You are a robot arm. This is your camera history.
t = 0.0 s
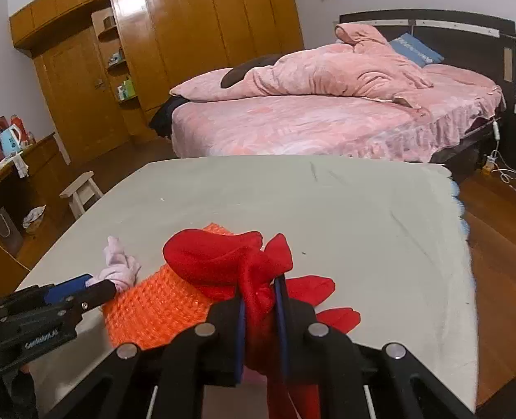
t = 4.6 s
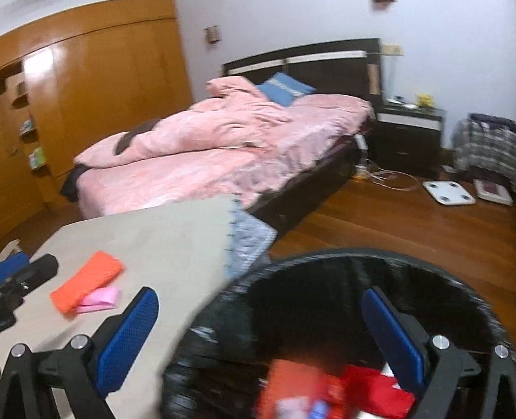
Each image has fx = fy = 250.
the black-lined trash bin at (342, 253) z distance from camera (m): 0.303
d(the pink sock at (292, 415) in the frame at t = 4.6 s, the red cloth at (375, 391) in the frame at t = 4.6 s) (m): 0.097
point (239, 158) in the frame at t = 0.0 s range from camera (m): 0.418
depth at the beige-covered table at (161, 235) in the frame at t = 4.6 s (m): 0.458
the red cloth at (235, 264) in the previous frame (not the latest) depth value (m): 0.127
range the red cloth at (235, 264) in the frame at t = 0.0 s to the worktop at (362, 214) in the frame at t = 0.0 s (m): 0.170
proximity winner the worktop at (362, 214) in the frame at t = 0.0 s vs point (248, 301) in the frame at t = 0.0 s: point (248, 301) in the frame at t = 0.0 s
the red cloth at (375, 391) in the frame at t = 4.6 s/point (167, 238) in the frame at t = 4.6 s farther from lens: point (167, 238) in the frame at t = 4.6 s
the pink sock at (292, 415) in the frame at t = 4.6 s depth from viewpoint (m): 0.212
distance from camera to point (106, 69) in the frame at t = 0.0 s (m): 2.363
